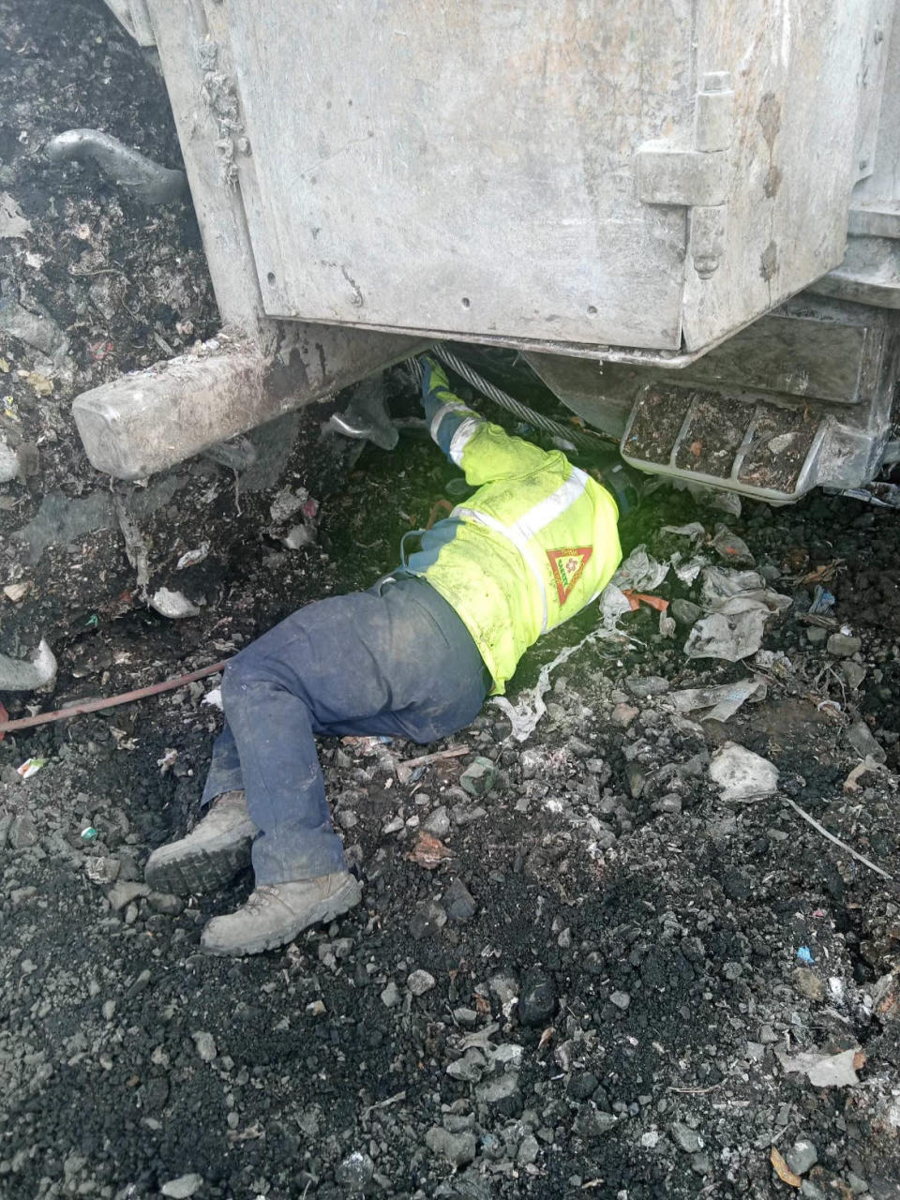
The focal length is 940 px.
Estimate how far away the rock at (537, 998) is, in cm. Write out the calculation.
Edges: (538, 973), (538, 1028)
Real size ≈ 13.3 cm
Size in the image = 1028 - 973 = 55 px
Distance from the camera = focal length × real size / size in the image = 940 × 13.3 / 55 = 227.3 cm
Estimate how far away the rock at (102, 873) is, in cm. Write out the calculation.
Edges: (84, 870), (120, 870)
Real size ≈ 10.2 cm
Size in the image = 120 - 84 = 36 px
Distance from the camera = focal length × real size / size in the image = 940 × 10.2 / 36 = 266.3 cm
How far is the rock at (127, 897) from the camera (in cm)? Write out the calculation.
Edges: (109, 905), (145, 885)
Real size ≈ 11.4 cm
Size in the image = √((145 - 109)² + (905 - 885)²) = 41 px
Distance from the camera = focal length × real size / size in the image = 940 × 11.4 / 41 = 261.4 cm
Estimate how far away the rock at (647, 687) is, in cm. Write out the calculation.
Edges: (626, 686), (669, 685)
Real size ≈ 14.6 cm
Size in the image = √((669 - 626)² + (686 - 685)²) = 43 px
Distance from the camera = focal length × real size / size in the image = 940 × 14.6 / 43 = 319.2 cm
